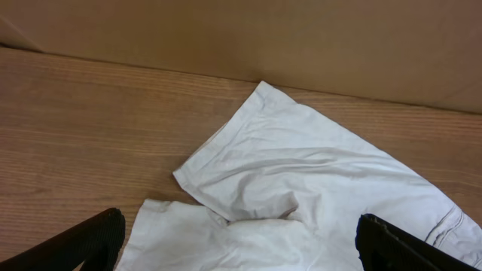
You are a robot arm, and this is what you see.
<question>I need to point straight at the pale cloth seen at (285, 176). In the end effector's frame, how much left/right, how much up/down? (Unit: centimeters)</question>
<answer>8 right, then 19 down</answer>
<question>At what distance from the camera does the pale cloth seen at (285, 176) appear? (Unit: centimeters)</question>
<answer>45</answer>
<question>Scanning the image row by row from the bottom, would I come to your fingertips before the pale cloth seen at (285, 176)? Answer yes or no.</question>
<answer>Yes.</answer>
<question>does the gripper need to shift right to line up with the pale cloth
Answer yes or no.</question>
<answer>Yes.</answer>
